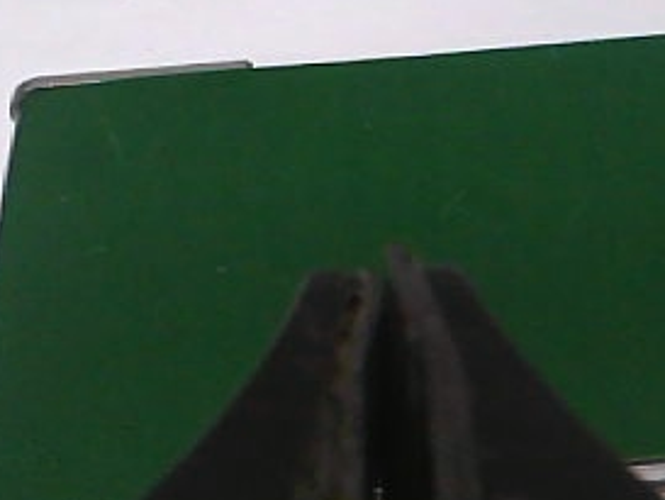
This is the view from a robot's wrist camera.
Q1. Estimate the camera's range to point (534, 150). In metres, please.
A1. It's roughly 0.366m from the lens.

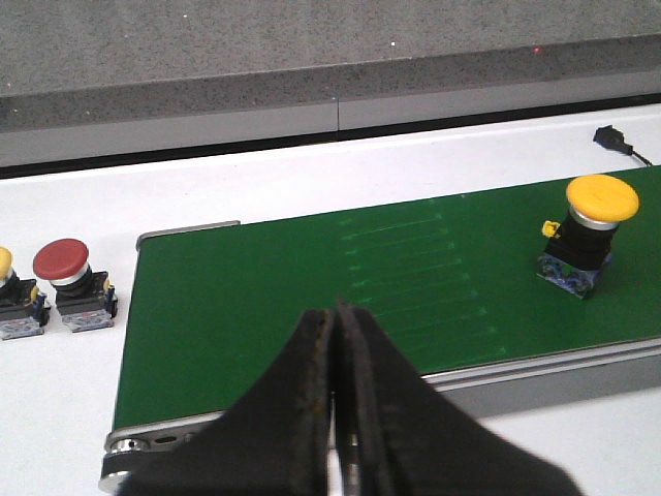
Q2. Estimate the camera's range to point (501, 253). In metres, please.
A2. It's roughly 0.362m from the lens.

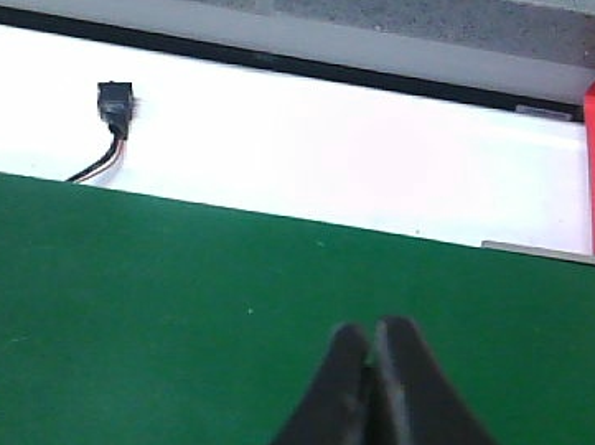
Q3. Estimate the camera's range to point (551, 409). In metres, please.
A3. It's roughly 0.333m from the lens.

